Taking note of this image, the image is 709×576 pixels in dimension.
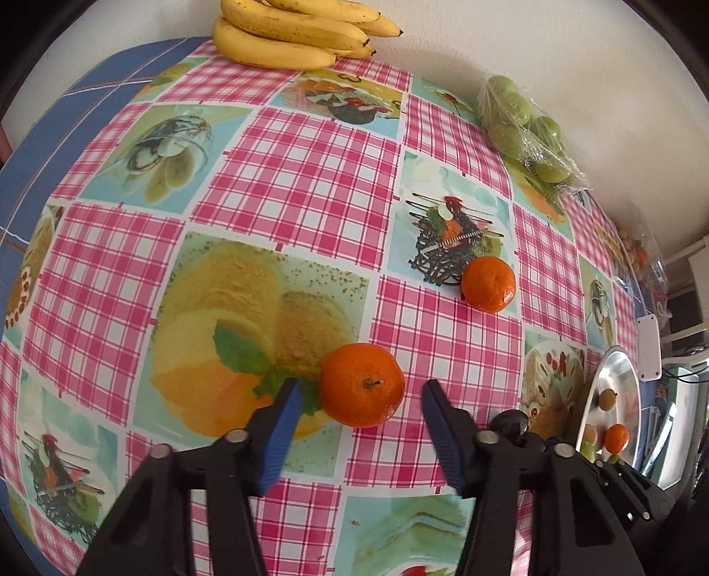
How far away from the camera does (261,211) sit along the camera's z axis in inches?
5.88

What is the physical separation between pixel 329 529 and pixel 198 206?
20.5 centimetres

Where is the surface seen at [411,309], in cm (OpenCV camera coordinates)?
(3.2, -0.2, 16.3)

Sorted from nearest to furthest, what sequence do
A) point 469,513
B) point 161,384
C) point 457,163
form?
point 161,384, point 469,513, point 457,163

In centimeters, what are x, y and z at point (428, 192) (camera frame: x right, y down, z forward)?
(5.3, -9.3, 19.2)

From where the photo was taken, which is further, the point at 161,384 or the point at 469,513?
the point at 469,513

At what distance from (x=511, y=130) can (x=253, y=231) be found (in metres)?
0.278

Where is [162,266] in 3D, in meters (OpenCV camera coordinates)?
(-0.112, -0.026, 0.124)

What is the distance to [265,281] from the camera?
141mm

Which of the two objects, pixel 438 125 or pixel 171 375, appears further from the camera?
pixel 438 125

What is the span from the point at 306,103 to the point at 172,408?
249 millimetres

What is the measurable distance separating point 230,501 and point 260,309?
0.102 m

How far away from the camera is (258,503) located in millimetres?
109

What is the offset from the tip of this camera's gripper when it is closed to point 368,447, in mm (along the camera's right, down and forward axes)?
(5, 38, 4)

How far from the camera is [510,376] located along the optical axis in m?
0.174

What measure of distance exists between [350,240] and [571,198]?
38.9 cm

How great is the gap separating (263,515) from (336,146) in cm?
24.6

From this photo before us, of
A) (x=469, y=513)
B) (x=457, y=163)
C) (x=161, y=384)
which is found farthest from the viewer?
(x=457, y=163)

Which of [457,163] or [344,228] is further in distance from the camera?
[457,163]

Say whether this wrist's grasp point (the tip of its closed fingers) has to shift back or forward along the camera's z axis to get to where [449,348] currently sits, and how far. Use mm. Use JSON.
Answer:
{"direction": "forward", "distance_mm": 33}

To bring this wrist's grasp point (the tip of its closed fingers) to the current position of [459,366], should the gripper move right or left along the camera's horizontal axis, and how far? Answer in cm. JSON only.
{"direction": "right", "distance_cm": 6.4}

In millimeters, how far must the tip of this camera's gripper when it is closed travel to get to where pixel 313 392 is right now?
24

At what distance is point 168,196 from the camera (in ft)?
0.435

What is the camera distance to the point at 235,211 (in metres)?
0.144

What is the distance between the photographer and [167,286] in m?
0.123

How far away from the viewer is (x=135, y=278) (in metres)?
0.117

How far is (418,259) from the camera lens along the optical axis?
6.83 inches
